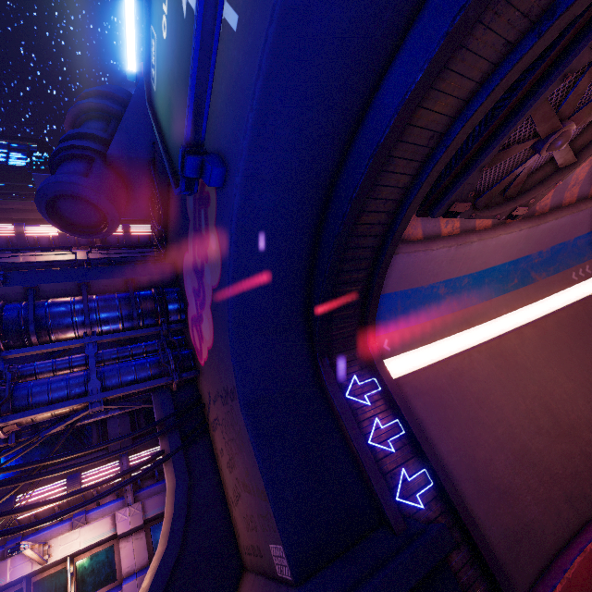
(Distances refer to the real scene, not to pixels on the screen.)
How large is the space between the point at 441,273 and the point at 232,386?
30.0 ft

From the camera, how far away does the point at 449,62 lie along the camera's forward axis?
18.1 ft

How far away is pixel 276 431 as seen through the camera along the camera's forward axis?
7.74 m

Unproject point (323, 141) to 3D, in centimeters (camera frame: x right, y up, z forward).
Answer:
(59, 335, 644)

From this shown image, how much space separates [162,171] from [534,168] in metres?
13.5

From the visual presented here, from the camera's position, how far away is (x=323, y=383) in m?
8.91

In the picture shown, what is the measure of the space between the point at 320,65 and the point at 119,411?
41.8 feet

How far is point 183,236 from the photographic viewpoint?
36.2 feet

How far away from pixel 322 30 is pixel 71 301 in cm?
1149

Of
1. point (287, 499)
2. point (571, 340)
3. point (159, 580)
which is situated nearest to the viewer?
point (287, 499)

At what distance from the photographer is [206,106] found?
19.4 feet

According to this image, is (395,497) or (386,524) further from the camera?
(395,497)

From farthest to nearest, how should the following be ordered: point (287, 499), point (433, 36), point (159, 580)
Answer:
point (159, 580), point (287, 499), point (433, 36)

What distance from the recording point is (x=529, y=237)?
1348 centimetres

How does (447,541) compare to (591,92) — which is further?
(591,92)

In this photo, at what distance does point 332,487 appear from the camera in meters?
7.44

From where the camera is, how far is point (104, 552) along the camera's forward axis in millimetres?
11102

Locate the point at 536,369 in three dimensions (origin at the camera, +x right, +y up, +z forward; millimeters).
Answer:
(10468, -3195, 12859)

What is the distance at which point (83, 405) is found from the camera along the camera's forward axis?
1008 centimetres

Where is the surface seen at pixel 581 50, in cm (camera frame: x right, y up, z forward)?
(546, 470, 567)

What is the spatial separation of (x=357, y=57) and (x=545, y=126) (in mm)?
5664

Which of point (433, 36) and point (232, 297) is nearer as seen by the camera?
point (433, 36)

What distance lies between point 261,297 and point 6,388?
8424 millimetres
